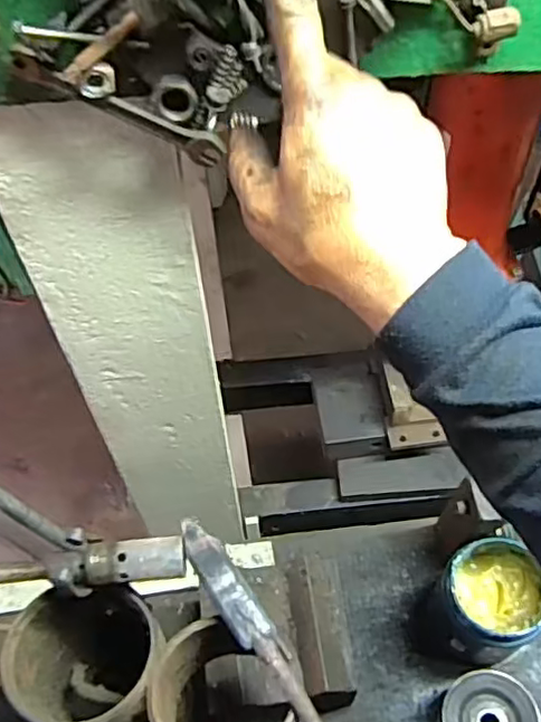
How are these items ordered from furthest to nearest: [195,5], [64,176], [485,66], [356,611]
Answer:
1. [356,611]
2. [64,176]
3. [485,66]
4. [195,5]

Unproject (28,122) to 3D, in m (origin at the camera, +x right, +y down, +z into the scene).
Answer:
(-0.142, -0.138, 0.443)

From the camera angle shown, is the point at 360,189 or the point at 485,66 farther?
the point at 485,66

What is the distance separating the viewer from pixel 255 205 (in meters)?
0.34

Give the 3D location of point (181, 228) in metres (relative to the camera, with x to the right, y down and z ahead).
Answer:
(-0.063, -0.093, 0.521)

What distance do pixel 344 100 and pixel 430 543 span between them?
1.486ft

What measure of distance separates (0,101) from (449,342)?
29.3 cm

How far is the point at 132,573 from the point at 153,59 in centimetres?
28.0

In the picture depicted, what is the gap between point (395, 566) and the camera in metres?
0.64

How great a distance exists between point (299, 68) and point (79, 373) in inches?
15.50

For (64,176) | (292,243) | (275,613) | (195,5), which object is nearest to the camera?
(292,243)

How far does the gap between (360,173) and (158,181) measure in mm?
202

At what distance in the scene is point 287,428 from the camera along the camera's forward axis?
5.525 ft

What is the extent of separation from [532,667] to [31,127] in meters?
0.58

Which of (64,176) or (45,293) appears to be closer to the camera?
(64,176)

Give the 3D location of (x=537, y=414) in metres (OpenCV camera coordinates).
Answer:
(0.116, 0.023, 0.287)

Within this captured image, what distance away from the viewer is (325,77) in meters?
0.32

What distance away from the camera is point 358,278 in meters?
0.32

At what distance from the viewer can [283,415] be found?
1.68m

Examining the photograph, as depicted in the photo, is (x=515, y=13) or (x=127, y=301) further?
(x=127, y=301)

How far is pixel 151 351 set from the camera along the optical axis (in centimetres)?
61.9

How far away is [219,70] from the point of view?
39.7 cm

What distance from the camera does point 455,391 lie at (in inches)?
11.83
